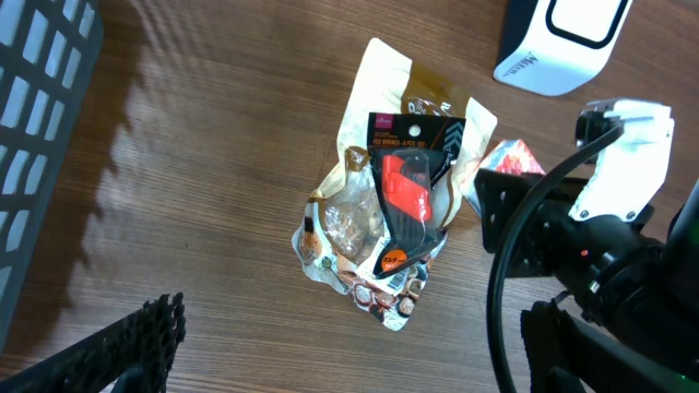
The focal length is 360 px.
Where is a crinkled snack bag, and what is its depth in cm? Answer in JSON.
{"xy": [343, 236], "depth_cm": 28.9}
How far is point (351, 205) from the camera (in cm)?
29.8
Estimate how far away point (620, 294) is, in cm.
19.5
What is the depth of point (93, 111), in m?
0.278
